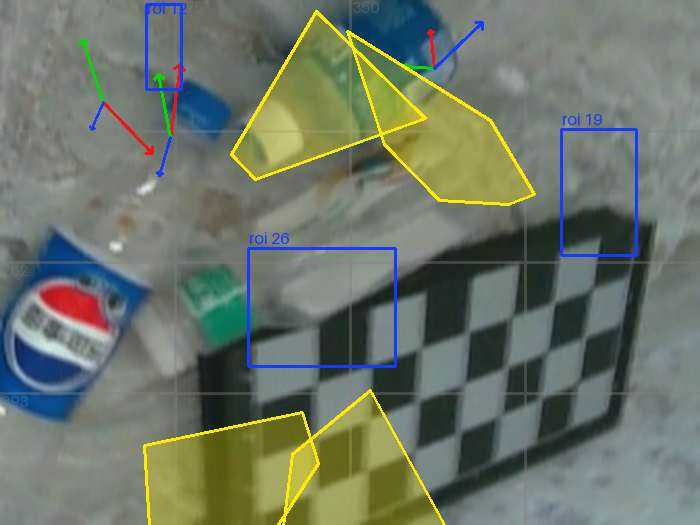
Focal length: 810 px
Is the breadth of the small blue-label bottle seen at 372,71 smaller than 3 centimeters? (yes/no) No
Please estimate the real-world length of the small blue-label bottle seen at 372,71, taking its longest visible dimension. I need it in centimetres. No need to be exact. ~12 centimeters
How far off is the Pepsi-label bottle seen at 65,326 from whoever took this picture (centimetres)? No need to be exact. ~37 centimeters
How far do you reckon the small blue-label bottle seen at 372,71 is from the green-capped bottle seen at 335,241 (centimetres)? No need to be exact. ~9 centimeters
